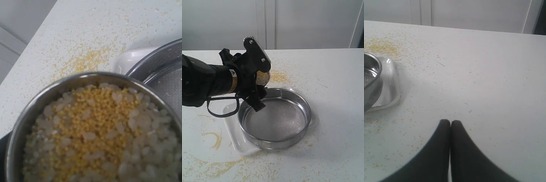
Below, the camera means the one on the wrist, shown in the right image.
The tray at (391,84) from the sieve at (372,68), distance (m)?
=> It comes to 0.054 metres.
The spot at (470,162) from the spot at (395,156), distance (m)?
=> It comes to 0.239 metres.
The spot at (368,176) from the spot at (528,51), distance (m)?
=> It comes to 0.515 metres.
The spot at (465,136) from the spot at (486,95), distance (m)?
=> It comes to 0.314 metres.
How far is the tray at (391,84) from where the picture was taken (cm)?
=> Its depth is about 40.6 centimetres.
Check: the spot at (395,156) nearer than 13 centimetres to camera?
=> No
